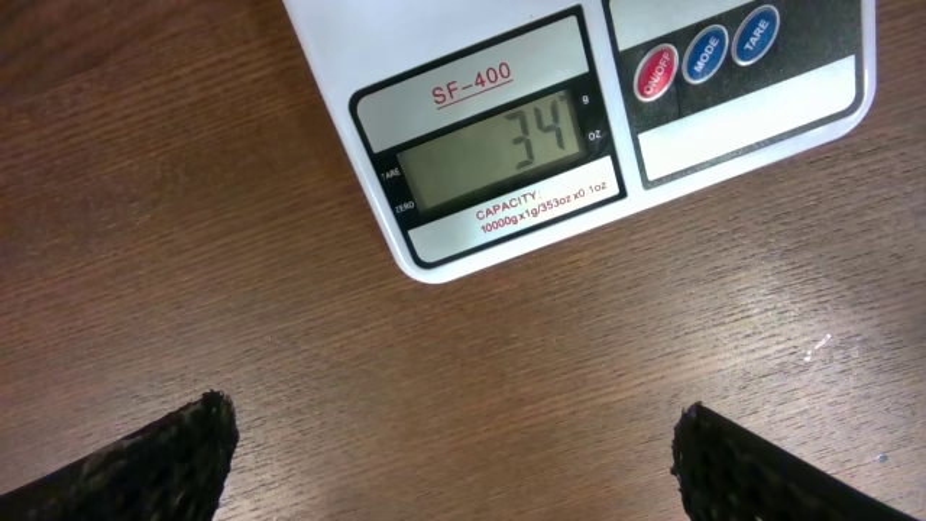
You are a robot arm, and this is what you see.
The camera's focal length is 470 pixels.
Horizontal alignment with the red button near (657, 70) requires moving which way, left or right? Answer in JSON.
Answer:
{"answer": "right"}
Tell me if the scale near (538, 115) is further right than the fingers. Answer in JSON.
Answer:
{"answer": true}
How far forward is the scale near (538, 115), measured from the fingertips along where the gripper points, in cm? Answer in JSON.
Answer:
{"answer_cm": 7.0}
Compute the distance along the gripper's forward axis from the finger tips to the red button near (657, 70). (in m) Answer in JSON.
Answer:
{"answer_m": 0.073}
